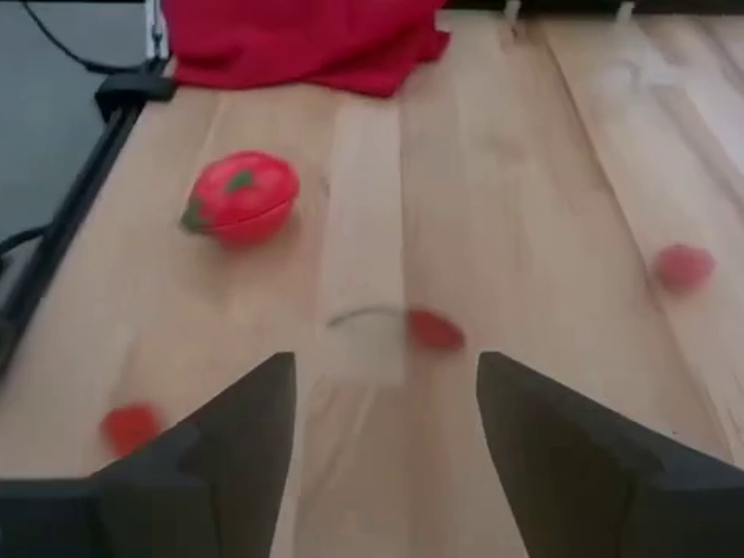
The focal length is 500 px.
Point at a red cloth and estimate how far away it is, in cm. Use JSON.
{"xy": [347, 45], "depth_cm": 39.6}
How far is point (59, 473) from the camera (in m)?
0.212
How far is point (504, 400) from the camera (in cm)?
9.2
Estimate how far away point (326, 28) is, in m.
0.398
